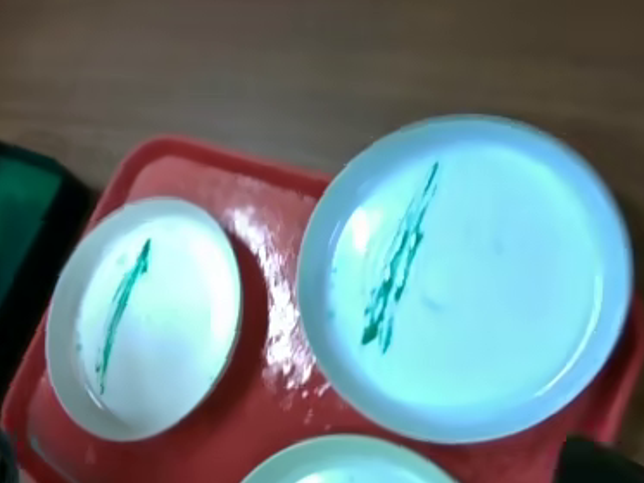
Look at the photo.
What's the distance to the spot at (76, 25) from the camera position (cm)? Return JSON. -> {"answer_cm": 60.1}
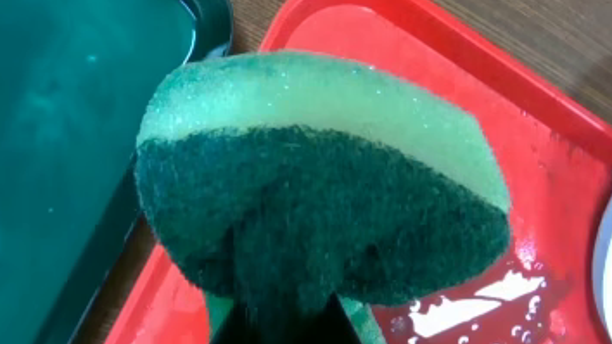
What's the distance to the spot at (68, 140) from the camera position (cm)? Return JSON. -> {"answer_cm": 23.5}
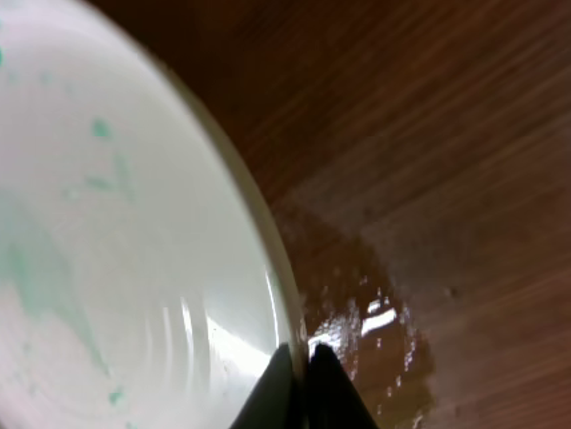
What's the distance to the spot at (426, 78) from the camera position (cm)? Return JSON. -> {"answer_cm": 12.8}
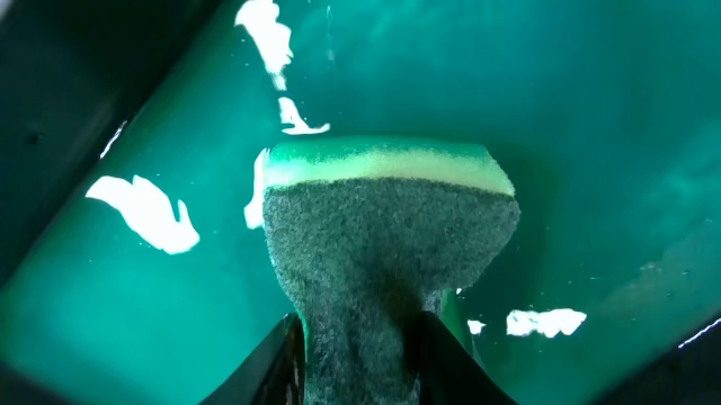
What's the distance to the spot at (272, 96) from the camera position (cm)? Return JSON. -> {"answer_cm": 9.7}
